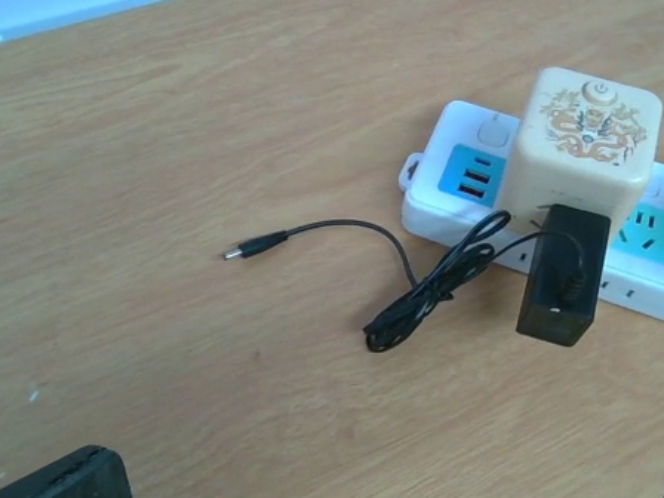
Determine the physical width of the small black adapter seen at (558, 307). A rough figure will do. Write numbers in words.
one inch
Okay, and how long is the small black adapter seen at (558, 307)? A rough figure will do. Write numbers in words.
two inches
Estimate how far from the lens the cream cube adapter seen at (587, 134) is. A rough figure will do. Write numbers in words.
nine inches
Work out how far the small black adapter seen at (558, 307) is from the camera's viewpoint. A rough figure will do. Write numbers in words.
nine inches
